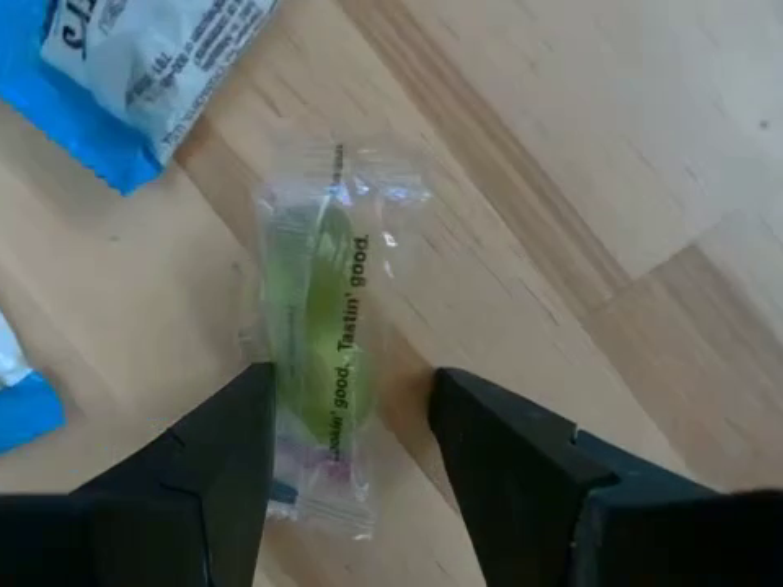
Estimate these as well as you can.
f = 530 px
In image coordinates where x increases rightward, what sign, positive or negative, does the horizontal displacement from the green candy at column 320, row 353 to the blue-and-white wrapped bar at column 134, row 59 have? negative
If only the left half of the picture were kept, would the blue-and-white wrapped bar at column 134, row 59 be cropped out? no
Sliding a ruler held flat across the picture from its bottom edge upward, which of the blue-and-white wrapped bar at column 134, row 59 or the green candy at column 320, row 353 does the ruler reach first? the green candy
